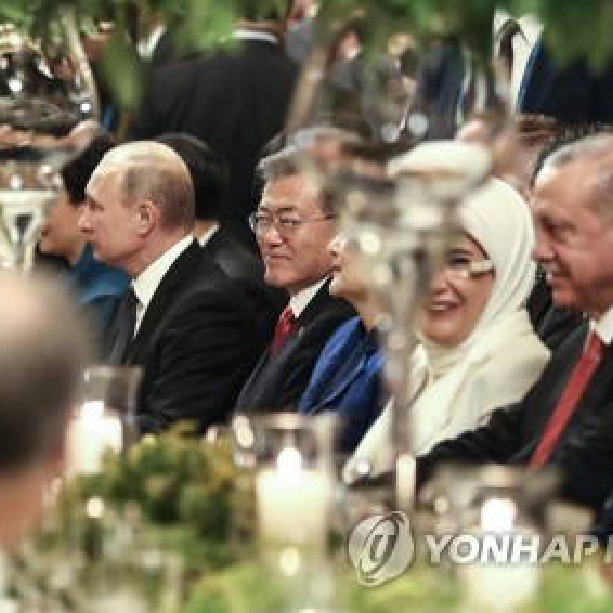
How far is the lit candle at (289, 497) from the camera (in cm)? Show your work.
Endpoints: (293, 447), (293, 544)
Real size ≈ 13.7 cm
Size in the image = 544 - 447 = 97 px
Focal length ≈ 4880 px
Depth = focal length * real size / size in the image = 4880 * 13.7 / 97 = 689.2 cm
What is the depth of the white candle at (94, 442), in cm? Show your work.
Endpoints: (94, 401), (94, 474)
Real size ≈ 12.0 cm
Size in the image = 474 - 401 = 73 px
Depth = focal length * real size / size in the image = 4880 * 12.0 / 73 = 802.2 cm
